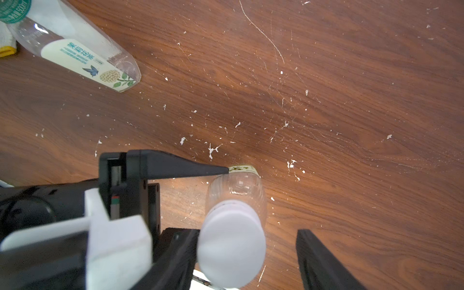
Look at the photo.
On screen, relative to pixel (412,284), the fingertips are higher.
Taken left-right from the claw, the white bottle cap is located 0.2 in to the left.
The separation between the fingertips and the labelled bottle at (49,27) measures 11.1 in.
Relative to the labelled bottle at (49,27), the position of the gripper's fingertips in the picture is lower.
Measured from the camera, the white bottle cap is 3.3 in away.
